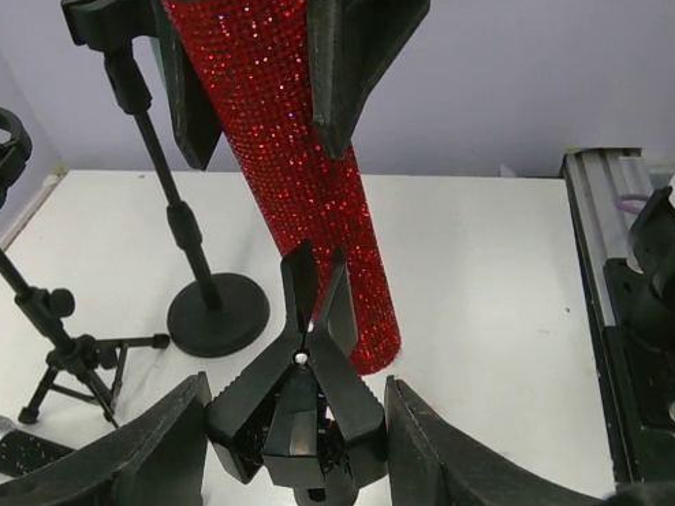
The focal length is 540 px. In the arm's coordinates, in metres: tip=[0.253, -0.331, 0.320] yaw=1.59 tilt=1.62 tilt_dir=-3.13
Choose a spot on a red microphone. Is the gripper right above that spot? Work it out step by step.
Red microphone: at (256, 45)
Where the gripper would land: (299, 394)
Error right in the picture ≈ -0.002 m
Error up in the picture ≈ 0.060 m
Picture right, in the arm's axes = (cos(yaw), sin(yaw)) = (cos(1.59), sin(1.59)) = (-0.019, 1.000)
Picture up, in the arm's axes = (-sin(yaw), cos(yaw)) = (-1.000, -0.019)
Move = error right * picture right + error up * picture up = -0.002 * (-0.019, 1.000) + 0.060 * (-1.000, -0.019) = (-0.060, -0.003) m
Goal = tip + move = (0.253, -0.331) + (-0.060, -0.003) = (0.193, -0.334) m
Length of the move = sqrt((-0.060)^2 + (-0.003)^2) = 0.060 m
Lined up (within 0.02 m)? 0.060 >= 0.02, so no
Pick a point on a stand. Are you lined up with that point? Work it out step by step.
Stand: at (219, 313)
Where the gripper would land: (299, 394)
Error right in the picture ≈ -0.134 m
Error up in the picture ≈ 0.302 m
Picture right, in the arm's axes = (cos(yaw), sin(yaw)) = (cos(1.59), sin(1.59)) = (-0.019, 1.000)
Picture up, in the arm's axes = (-sin(yaw), cos(yaw)) = (-1.000, -0.019)
Move = error right * picture right + error up * picture up = -0.134 * (-0.019, 1.000) + 0.302 * (-1.000, -0.019) = (-0.299, -0.140) m
Goal = tip + move = (0.253, -0.331) + (-0.299, -0.140) = (-0.046, -0.471) m
Length of the move = sqrt((-0.299)^2 + (-0.140)^2) = 0.330 m
Lined up (within 0.02 m)? 0.330 >= 0.02, so no
